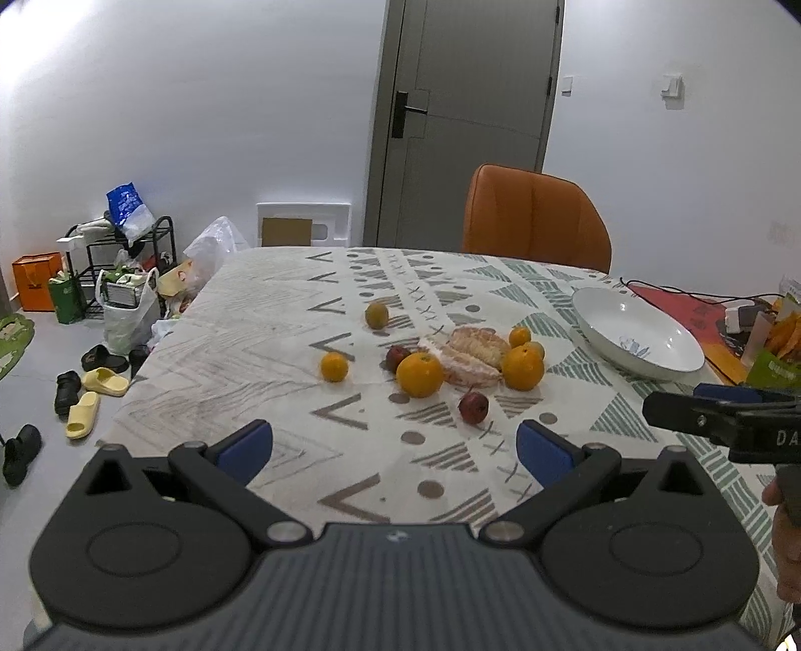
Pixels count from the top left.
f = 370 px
the small orange fruit at (418, 374) how wide
Answer:
Somewhere near 3.8 cm.
In the actual world, the white bowl at (635, 335) is how far from the rack at (162, 227)?
Answer:
Best guess: 194.4 cm.
For this image, determine the depth of the white bowl at (635, 335).
Answer:
45.0 cm.
how far away is the small orange fruit at (418, 374) from the camera in this shot
Answer:
It's roughly 30.2 cm from the lens.
